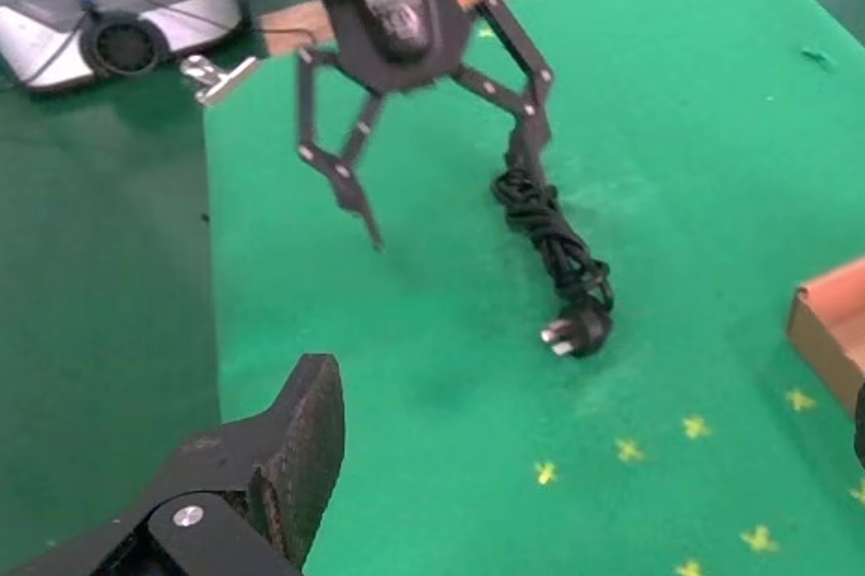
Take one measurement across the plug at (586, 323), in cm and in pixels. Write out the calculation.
True size ≈ 4.5 cm
Opposite edges: (556, 354), (605, 306)
Size in pixels = sqrt((605 - 556)^2 + (354 - 306)^2) = 69 px
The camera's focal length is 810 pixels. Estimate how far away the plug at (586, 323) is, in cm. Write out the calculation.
Distance from the camera = focal length * true size / size in pixels = 810 * 4.5 / 69 = 52.8 cm
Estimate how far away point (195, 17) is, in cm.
184.4
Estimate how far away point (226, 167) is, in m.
0.657
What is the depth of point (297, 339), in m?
0.540
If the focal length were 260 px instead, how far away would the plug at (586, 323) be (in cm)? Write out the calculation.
Distance from the camera = focal length * true size / size in pixels = 260 * 4.5 / 69 = 17.0 cm
